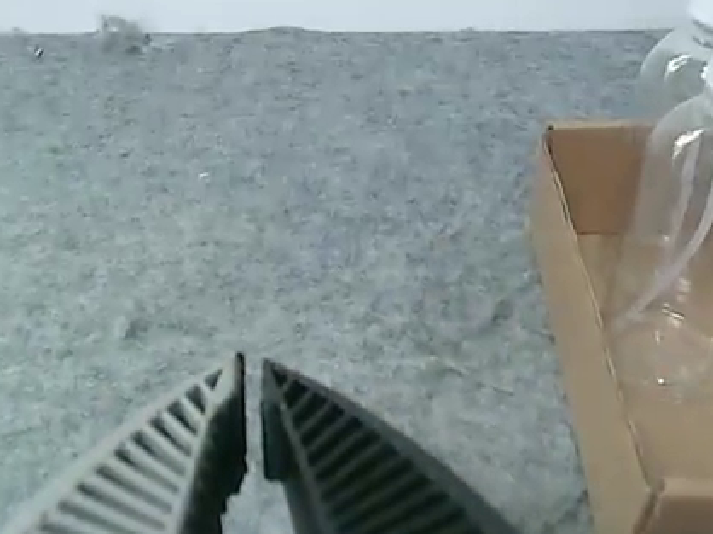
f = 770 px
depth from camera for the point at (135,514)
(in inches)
3.5
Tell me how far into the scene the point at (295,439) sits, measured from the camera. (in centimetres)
11.0
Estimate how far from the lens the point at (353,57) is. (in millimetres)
338
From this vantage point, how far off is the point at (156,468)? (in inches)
3.8
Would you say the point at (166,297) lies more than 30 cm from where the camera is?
No.
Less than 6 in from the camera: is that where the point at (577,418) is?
No.
